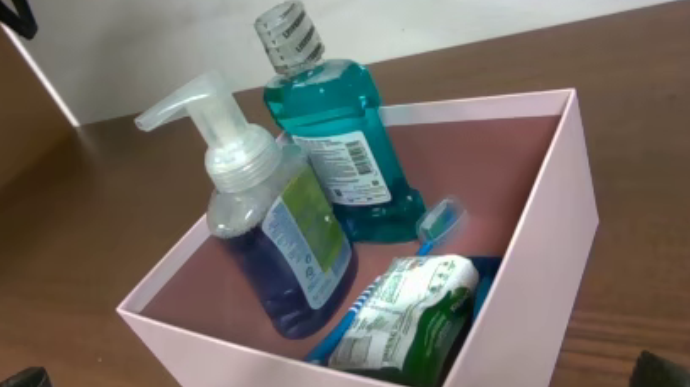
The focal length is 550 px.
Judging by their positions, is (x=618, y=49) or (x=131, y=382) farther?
(x=618, y=49)

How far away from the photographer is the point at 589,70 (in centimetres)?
49.0

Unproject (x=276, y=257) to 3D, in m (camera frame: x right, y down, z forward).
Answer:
(-0.040, 0.037, 0.314)

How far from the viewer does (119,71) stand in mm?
906

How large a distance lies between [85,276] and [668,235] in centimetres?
49.1

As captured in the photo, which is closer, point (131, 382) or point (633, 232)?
point (633, 232)

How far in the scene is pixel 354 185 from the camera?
0.362 metres

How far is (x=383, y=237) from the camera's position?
389 millimetres

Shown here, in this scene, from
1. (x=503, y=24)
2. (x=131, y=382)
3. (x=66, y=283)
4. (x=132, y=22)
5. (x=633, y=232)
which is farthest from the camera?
(x=132, y=22)

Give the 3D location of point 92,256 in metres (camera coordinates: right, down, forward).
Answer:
(-0.265, 0.066, 0.562)

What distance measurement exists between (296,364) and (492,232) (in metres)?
0.194

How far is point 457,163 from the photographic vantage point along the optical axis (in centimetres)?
35.2

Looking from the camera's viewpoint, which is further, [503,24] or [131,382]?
[503,24]

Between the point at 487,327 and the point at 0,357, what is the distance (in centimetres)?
45.4

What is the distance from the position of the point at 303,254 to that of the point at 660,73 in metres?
0.326

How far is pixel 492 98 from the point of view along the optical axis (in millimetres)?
317

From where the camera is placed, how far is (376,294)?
31.4 cm

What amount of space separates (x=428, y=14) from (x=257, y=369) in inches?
20.03

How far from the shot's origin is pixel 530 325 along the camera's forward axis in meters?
0.236

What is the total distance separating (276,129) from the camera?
64.7 centimetres

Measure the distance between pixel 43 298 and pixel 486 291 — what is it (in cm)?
44.0

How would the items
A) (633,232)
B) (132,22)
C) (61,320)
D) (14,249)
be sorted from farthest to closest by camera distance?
(132,22) > (14,249) > (61,320) > (633,232)

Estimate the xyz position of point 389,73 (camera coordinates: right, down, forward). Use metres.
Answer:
(0.053, -0.143, 0.656)
